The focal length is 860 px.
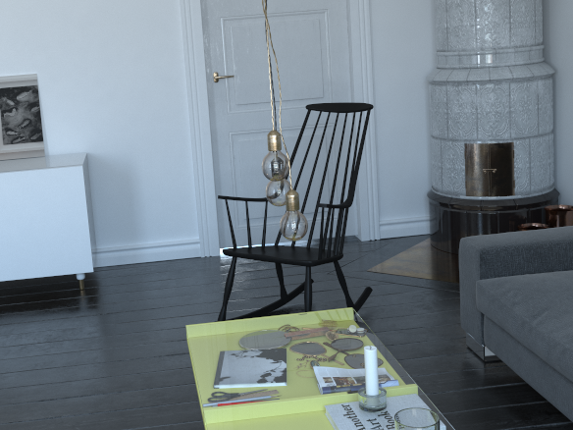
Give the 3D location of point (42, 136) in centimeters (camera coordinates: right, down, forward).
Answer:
(-148, -47, 514)

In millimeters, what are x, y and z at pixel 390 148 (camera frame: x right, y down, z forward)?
(659, -427, 5601)

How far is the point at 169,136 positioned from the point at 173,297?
1.14 m

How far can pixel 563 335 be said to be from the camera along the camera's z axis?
292 cm

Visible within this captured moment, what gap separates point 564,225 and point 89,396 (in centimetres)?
285

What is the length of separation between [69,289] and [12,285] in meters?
0.42

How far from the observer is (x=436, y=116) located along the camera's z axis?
5.21 m

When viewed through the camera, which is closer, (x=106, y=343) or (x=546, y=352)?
(x=546, y=352)

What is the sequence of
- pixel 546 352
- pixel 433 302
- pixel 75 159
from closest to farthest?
pixel 546 352 → pixel 433 302 → pixel 75 159

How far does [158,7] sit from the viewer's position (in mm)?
5155

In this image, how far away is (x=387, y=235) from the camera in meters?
5.69

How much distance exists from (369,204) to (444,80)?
988mm

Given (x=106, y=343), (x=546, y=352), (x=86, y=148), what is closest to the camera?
(x=546, y=352)

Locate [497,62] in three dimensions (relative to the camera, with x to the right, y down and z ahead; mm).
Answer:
(1185, -862, 4948)

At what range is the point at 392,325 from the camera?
13.5 ft

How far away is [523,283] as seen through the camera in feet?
11.0

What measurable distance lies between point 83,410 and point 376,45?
10.2 feet

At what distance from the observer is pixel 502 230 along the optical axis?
5079mm

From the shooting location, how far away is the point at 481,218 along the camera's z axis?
16.7ft

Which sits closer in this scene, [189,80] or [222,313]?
[222,313]

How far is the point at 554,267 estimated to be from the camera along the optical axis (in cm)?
358

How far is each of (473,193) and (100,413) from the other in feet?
8.83
